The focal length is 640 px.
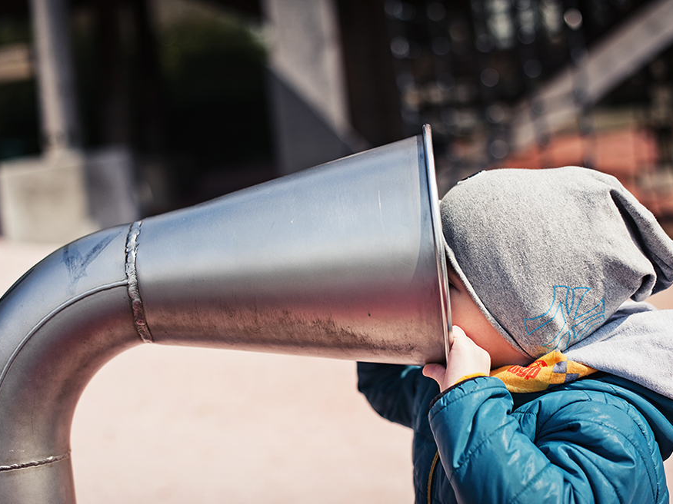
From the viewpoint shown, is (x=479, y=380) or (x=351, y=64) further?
(x=351, y=64)

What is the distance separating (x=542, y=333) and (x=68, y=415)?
2.76 ft

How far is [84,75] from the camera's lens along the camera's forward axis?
17375mm

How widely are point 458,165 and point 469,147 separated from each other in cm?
236

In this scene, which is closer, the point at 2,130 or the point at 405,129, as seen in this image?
the point at 405,129

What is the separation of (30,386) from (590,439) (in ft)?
2.99

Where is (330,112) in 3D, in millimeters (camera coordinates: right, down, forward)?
(-52, -1202, 5509)

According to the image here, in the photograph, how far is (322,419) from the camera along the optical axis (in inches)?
113

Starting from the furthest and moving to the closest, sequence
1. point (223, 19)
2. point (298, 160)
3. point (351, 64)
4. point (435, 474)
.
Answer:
point (223, 19) > point (351, 64) > point (298, 160) > point (435, 474)

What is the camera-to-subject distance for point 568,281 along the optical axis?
1054mm

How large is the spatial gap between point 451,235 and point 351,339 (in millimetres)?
242

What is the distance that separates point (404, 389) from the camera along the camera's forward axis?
1480mm

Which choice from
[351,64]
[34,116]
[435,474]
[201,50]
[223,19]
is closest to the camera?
[435,474]

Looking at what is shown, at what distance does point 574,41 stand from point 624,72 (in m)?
0.55

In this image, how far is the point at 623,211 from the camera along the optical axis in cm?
109

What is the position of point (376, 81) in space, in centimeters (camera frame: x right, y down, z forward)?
(49, -208, 776)

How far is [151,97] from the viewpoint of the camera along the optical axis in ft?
38.2

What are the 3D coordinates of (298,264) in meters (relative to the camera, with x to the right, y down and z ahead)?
(-0.06, 0.02, 0.98)

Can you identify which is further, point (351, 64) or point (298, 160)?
point (351, 64)

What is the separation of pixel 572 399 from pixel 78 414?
2.53 m

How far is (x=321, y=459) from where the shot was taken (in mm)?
2529

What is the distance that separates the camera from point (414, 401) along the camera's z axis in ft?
4.72

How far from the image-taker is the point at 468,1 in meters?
9.01
